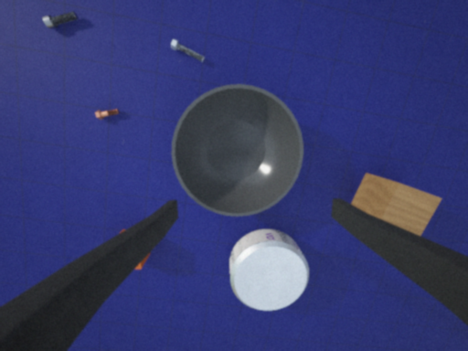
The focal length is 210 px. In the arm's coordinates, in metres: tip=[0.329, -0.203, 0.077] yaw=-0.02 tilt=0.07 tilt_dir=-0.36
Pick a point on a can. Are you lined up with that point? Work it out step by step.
Can: at (268, 270)
Where the gripper would land: (243, 179)
Gap right in the image ~ 0.023 m
Gap up in the image ~ -0.091 m
Image right, in the arm's axes = (cos(yaw), sin(yaw)) = (cos(-0.02), sin(-0.02)) = (1.000, -0.020)
Image up, in the arm's axes = (-sin(yaw), cos(yaw)) = (0.020, 1.000)
Move = gap right * image right + gap up * image up = 0.023 * (1.000, -0.020) + (-0.091) * (0.020, 1.000) = (0.021, -0.091) m
Target = tip + move = (0.329, -0.203) + (0.021, -0.091) = (0.350, -0.294) m
Distance to move = sqrt(0.021**2 + (-0.091)**2) = 0.093 m
Lined up (within 0.02 m)? 0.093 >= 0.02, so no
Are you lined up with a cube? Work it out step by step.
Cube: at (396, 203)
Where the gripper would land: (243, 179)
Gap right in the image ~ 0.139 m
Gap up in the image ~ -0.017 m
Image right, in the arm's axes = (cos(yaw), sin(yaw)) = (cos(-0.02), sin(-0.02)) = (1.000, -0.020)
Image up, in the arm's axes = (-sin(yaw), cos(yaw)) = (0.020, 1.000)
Move = gap right * image right + gap up * image up = 0.139 * (1.000, -0.020) + (-0.017) * (0.020, 1.000) = (0.139, -0.020) m
Target = tip + move = (0.329, -0.203) + (0.139, -0.020) = (0.468, -0.223) m
Distance to move = sqrt(0.139**2 + (-0.020)**2) = 0.140 m
Lined up (within 0.02 m)? 0.140 >= 0.02, so no
